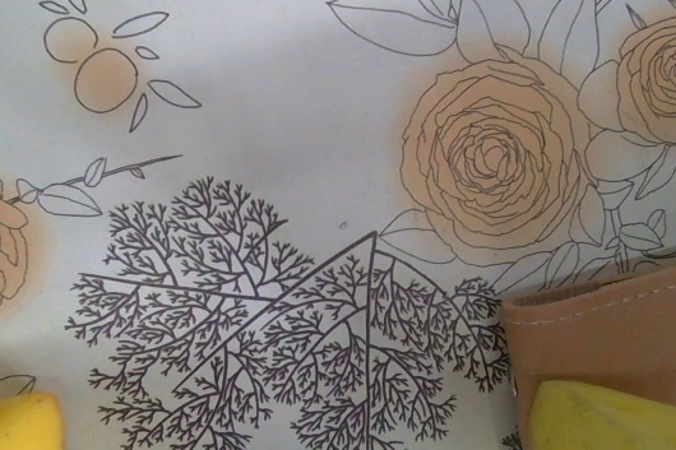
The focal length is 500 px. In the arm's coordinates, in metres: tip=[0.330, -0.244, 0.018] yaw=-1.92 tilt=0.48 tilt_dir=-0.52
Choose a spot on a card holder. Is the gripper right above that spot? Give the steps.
Card holder: pixel (620, 333)
Going straight down, the gripper lands at: (296, 403)
Offset right in the picture ≈ 0.060 m
Offset up in the picture ≈ 0.014 m
Picture right, in the arm's axes = (cos(yaw), sin(yaw)) = (cos(-1.92), sin(-1.92)) = (-0.342, -0.940)
Picture up, in the arm's axes = (-sin(yaw), cos(yaw)) = (0.940, -0.342)
Move = offset right × picture right + offset up × picture up = 0.060 × (-0.342, -0.940) + 0.014 × (0.940, -0.342) = (-0.007, -0.061) m
Target = tip + move = (0.330, -0.244) + (-0.007, -0.061) = (0.323, -0.305) m
Length of the move = √((-0.007)² + (-0.061)²) = 0.061 m
Lined up (within 0.02 m)? 0.061 ≥ 0.02, so no
